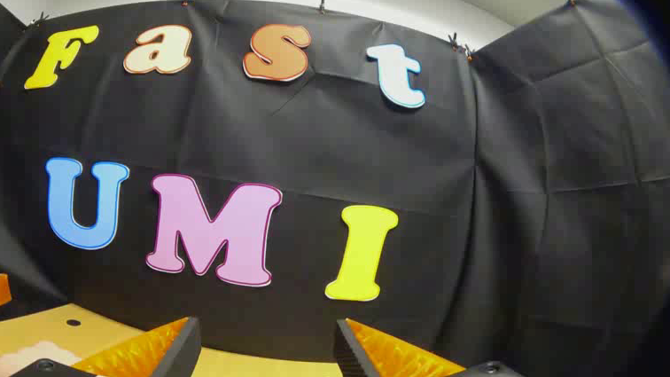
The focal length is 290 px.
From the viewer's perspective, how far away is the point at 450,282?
2.691ft

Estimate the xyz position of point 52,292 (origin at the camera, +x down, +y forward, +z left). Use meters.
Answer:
(0.453, 0.586, 1.015)

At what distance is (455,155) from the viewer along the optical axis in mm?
878

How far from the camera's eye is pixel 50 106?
22.13 inches

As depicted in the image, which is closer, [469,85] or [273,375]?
[273,375]

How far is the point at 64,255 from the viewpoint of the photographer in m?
0.577

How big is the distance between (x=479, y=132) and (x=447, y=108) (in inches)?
6.03

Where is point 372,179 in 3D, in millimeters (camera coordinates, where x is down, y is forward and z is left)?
(-28, 791, -107)

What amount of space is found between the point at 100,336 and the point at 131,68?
1.015 m

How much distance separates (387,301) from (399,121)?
59.9cm

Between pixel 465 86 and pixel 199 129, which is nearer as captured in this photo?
pixel 199 129

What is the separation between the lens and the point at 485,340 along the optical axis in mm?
678

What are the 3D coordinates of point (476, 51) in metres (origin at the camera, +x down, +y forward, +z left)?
(-0.662, 1.005, -0.666)

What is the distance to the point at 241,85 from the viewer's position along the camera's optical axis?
750 mm

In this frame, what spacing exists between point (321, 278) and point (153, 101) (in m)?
0.758

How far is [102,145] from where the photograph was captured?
24.33 inches

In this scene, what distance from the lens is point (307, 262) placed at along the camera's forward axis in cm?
73.2

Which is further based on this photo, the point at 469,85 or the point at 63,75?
the point at 469,85

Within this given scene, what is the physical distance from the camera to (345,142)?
2.587 feet

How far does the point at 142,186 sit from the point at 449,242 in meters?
0.931

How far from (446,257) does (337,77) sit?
2.308 ft
